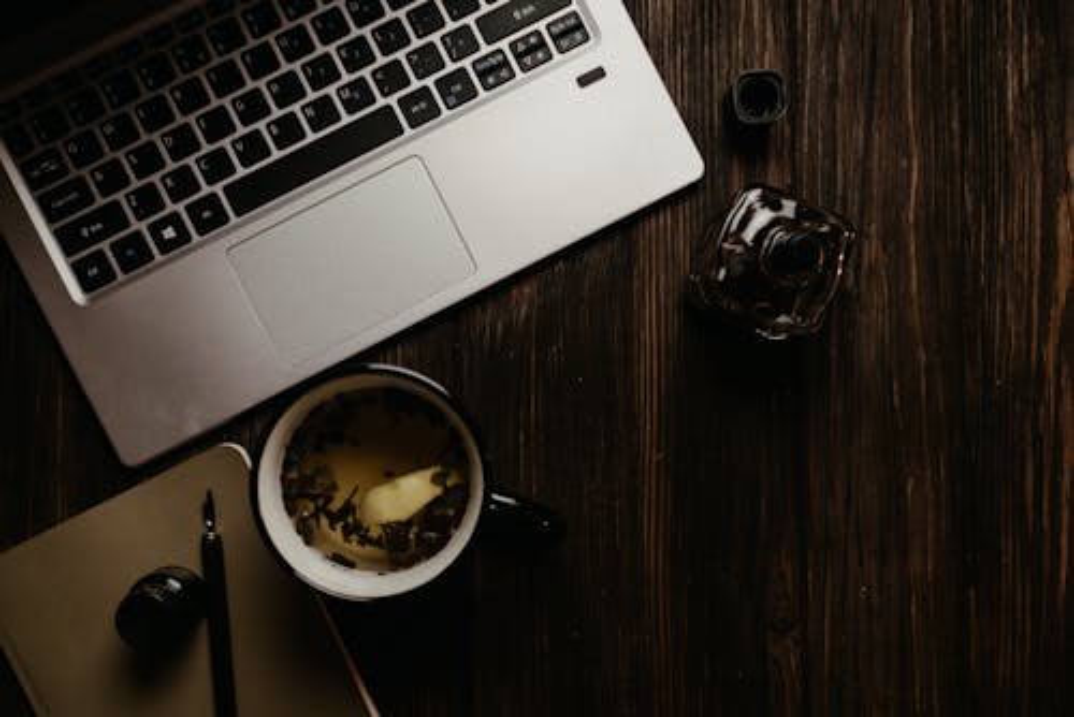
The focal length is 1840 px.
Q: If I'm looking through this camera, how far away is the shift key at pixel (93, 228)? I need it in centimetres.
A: 78
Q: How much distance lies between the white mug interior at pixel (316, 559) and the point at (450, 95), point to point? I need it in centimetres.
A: 20
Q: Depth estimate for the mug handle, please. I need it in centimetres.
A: 75
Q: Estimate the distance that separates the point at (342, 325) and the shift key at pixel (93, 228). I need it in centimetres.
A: 11
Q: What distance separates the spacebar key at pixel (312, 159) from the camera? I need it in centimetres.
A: 78
